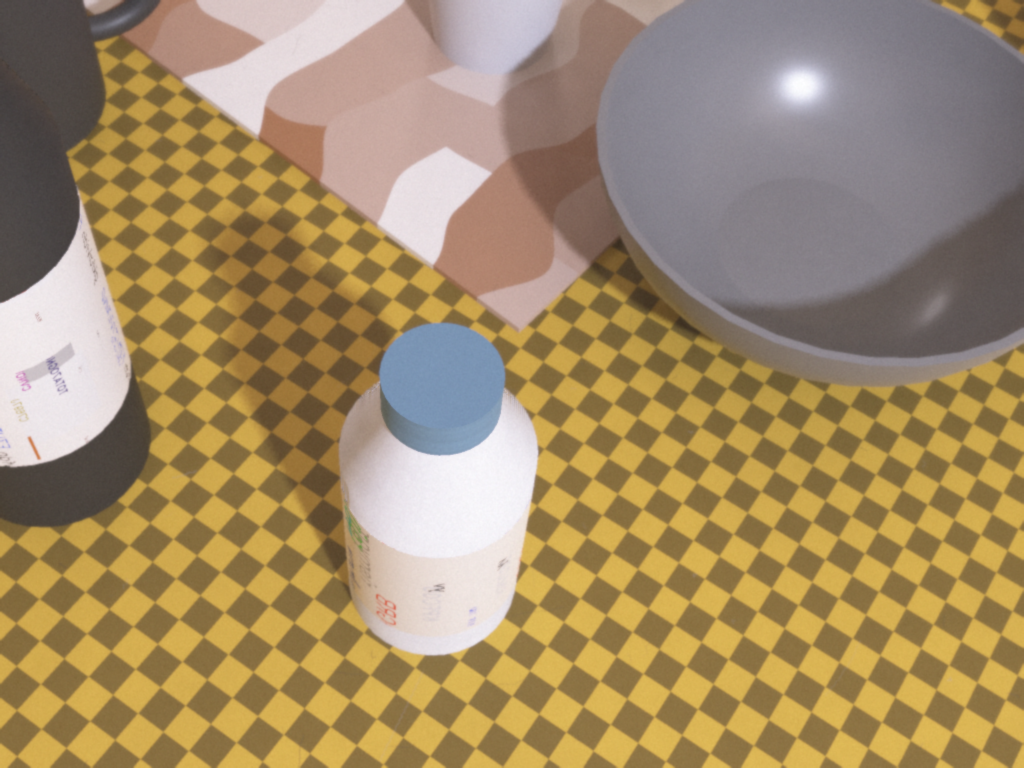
extra depth of the bowl at (825,183) over the bottle at (436,491) (cm) ... 17.9
more distant of the spot at (22,727) / the spot at (528,389) ... spot at (528,389)
more remote of the spot at (978,13) and the spot at (507,613) ... spot at (978,13)
the spot at (750,222) / the bottle at (436,491) distance (cm) ... 21.5
